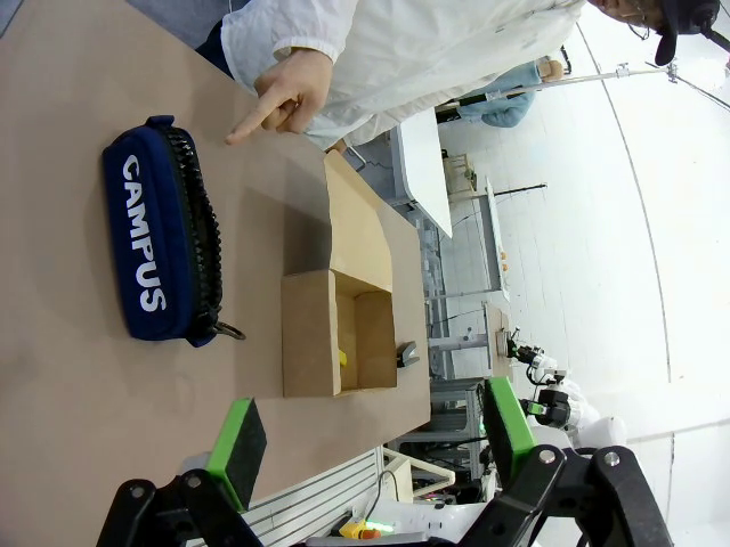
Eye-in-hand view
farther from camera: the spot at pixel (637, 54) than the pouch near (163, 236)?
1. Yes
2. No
1

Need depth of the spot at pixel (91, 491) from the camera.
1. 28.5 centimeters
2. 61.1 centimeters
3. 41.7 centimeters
1

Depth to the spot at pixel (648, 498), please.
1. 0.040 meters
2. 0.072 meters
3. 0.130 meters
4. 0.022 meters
2

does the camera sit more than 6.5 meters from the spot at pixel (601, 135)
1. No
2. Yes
1

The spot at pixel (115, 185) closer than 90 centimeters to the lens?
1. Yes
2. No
1

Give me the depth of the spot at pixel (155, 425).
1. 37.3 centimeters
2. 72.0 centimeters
1

